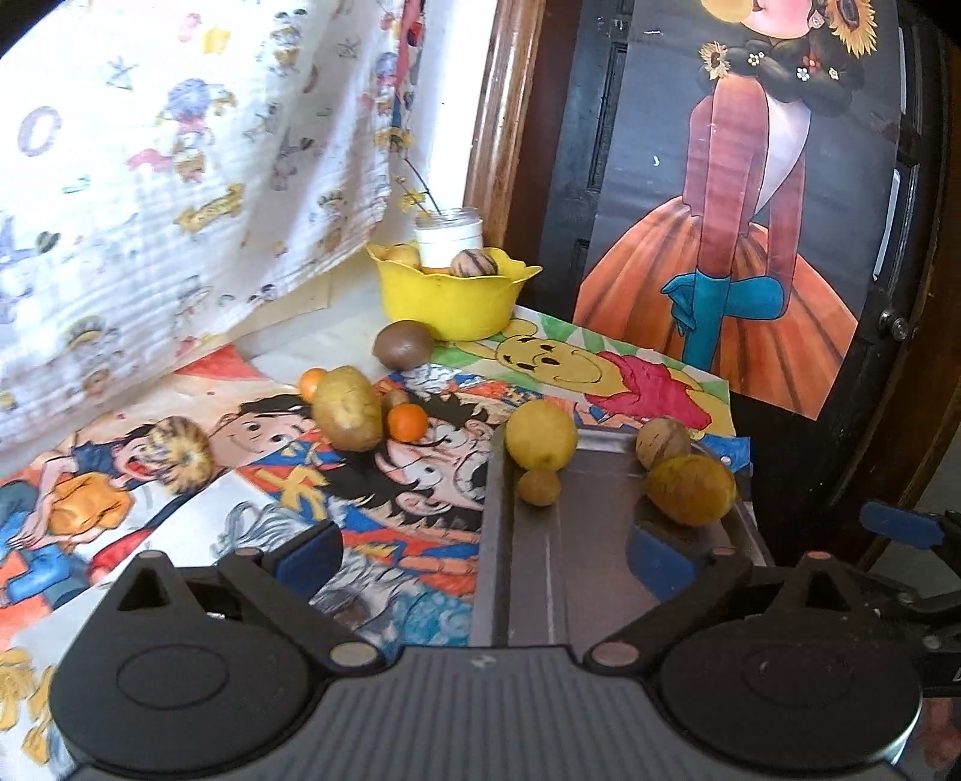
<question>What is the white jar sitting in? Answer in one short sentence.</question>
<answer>The white jar is in the yellow bowl.</answer>
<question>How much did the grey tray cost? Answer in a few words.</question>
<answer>Can't tell from the photo.</answer>
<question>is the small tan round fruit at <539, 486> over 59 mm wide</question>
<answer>no</answer>
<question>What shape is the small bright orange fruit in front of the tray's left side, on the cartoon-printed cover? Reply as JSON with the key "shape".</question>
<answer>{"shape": "round"}</answer>
